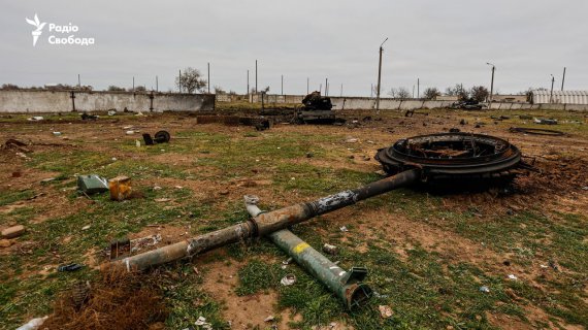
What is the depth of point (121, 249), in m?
2.72
